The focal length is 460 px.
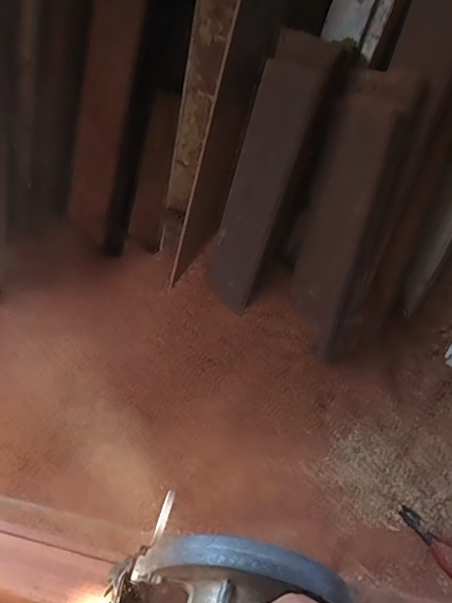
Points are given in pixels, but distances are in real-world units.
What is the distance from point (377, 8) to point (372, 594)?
93.3 cm

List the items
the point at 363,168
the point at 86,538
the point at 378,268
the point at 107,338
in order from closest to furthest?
the point at 86,538, the point at 363,168, the point at 378,268, the point at 107,338

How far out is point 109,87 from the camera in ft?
3.413

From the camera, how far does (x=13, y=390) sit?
109.4 centimetres

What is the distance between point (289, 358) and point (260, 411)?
5.54 inches

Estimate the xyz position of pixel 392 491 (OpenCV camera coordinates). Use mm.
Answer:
(369, 420, 1030)

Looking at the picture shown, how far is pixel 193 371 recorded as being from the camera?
1.103 metres

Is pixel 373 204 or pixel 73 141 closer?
pixel 373 204

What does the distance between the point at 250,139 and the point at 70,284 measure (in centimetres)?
61.3

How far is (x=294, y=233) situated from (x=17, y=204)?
0.710 m

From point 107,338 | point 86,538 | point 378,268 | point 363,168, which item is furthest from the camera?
point 107,338

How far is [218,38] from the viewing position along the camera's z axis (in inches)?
34.70

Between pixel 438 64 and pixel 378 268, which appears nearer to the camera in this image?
pixel 438 64

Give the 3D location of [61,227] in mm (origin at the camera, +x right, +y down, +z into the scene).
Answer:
(-433, -195, 1220)

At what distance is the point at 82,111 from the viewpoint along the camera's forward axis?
1085 mm

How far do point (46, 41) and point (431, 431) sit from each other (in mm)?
1218

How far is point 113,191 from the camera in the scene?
117.7 centimetres

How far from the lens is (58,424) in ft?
3.469

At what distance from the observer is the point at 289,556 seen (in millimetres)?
439

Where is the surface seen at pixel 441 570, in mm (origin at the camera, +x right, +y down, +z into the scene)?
(432, 539, 932)

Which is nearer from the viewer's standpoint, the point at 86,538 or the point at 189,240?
the point at 86,538

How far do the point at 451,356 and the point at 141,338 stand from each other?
2.436 feet

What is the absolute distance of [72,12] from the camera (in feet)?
3.097
